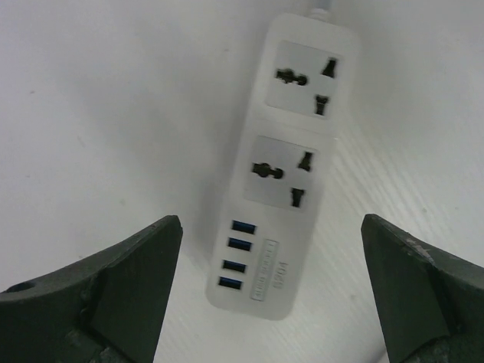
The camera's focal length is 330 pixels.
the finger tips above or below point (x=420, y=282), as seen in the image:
above
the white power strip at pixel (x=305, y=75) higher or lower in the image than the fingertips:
higher
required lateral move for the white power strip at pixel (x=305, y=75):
right
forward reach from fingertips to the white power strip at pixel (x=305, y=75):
3 inches
